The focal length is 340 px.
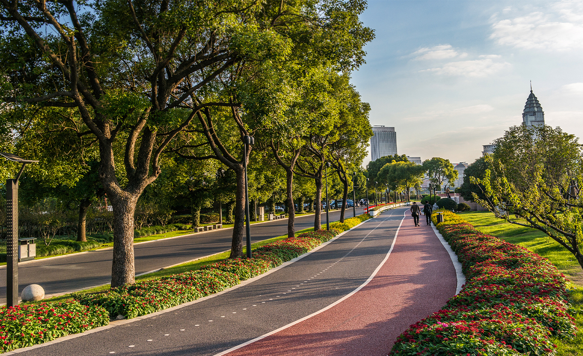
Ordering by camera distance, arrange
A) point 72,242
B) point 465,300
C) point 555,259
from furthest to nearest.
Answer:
point 72,242 > point 555,259 > point 465,300

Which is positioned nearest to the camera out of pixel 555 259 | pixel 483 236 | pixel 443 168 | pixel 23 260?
pixel 555 259

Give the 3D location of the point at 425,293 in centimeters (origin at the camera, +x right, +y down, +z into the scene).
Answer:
(337, 291, 868)

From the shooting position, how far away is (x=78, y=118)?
499 inches

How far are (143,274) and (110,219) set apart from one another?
19.5m

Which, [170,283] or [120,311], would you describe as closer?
[120,311]

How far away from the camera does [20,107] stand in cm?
939

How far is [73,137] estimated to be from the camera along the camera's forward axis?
12195mm

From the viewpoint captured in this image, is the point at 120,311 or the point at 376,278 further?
the point at 376,278

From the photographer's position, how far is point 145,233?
2830cm

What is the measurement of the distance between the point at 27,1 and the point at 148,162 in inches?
209

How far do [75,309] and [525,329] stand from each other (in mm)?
8202

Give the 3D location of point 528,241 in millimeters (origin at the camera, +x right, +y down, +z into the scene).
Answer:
(9665, 2571, 14039)

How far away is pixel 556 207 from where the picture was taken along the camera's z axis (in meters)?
7.38

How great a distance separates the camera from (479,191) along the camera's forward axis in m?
38.8

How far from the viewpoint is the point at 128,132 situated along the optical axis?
13.2 meters

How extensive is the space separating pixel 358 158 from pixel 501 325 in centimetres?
2415

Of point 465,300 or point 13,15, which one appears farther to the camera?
point 13,15

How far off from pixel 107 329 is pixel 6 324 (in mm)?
1665

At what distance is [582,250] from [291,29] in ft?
34.2

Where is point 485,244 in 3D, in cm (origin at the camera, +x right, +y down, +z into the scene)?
(695, 239, 1237)

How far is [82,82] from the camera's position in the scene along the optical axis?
9.96 metres

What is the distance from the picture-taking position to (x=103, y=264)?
15789 millimetres
